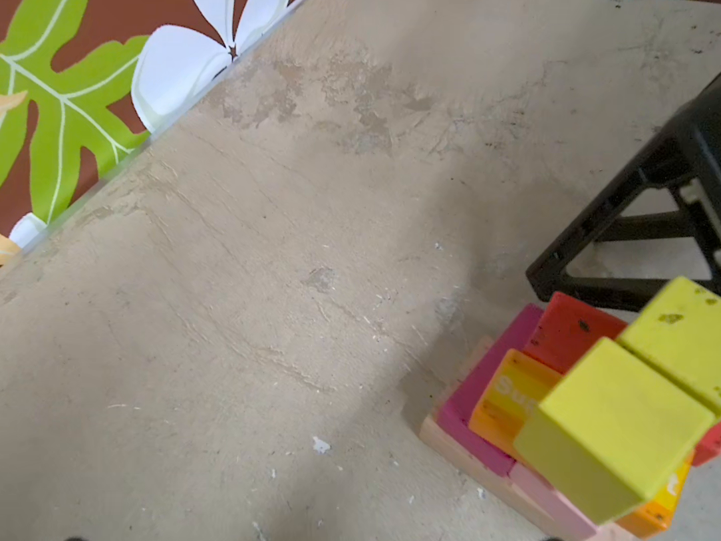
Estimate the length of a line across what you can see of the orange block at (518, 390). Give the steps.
Actual span ≈ 3.1 cm
Endpoints: (490, 443), (535, 360)
Span in pixels = √((535 - 490)² + (443 - 360)²) = 94 px
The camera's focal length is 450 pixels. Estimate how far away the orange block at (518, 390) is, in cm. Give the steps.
Distance from the camera = focal length × actual span / span in pixels = 450 × 3.1 / 94 = 14.8 cm
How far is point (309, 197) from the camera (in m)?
0.28
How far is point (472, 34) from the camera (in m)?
0.35
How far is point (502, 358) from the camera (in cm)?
17.1
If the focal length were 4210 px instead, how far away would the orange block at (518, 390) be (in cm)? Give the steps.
Distance from the camera = focal length × actual span / span in pixels = 4210 × 3.1 / 94 = 138.8 cm
